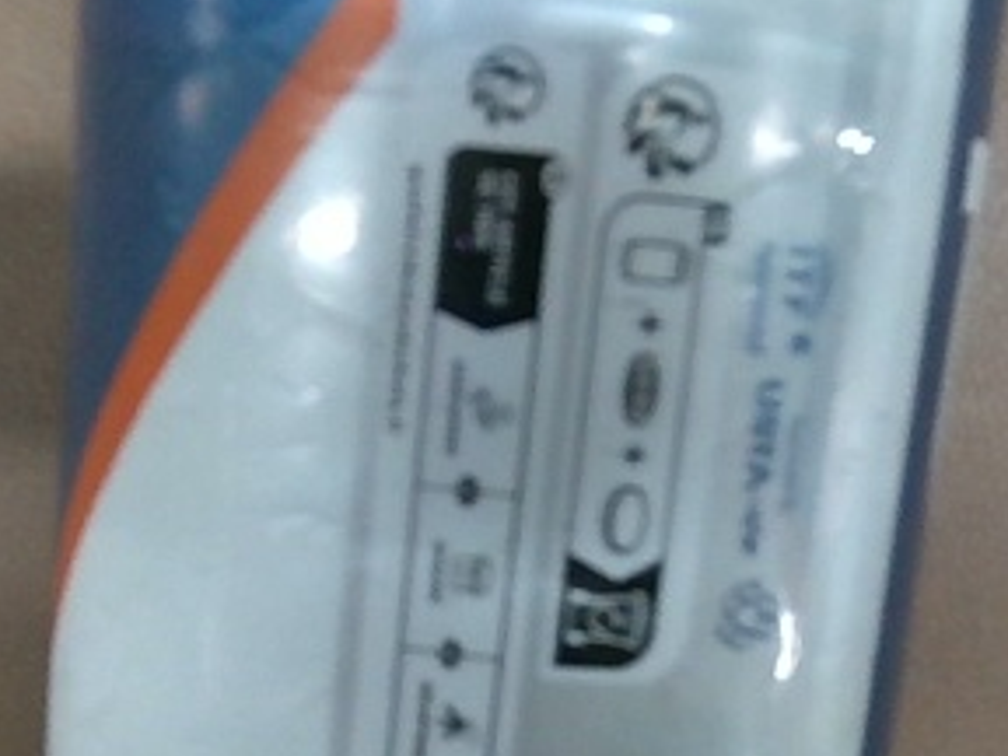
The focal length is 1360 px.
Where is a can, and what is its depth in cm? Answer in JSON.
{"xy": [533, 439], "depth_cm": 8.9}
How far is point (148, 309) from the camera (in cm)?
9.2
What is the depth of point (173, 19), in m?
0.088
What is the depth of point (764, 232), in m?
0.090
